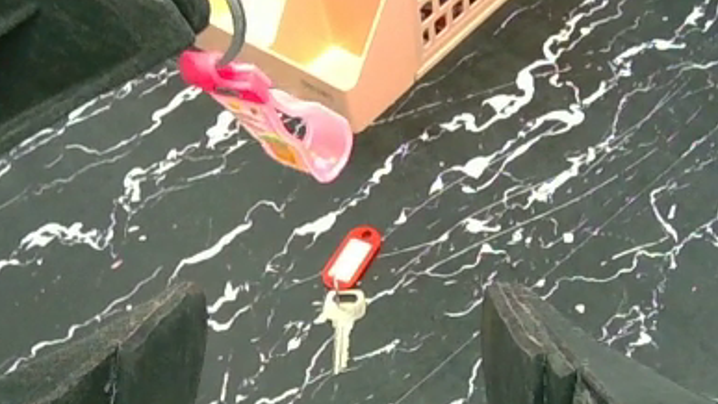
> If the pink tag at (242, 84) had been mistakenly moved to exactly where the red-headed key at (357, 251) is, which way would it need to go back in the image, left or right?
left
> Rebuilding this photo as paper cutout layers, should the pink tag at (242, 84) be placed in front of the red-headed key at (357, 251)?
yes
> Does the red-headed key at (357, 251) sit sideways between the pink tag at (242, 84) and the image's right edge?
yes
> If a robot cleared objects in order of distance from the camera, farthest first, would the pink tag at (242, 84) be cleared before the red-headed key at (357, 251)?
no
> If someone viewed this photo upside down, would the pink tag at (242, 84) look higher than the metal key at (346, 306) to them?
no
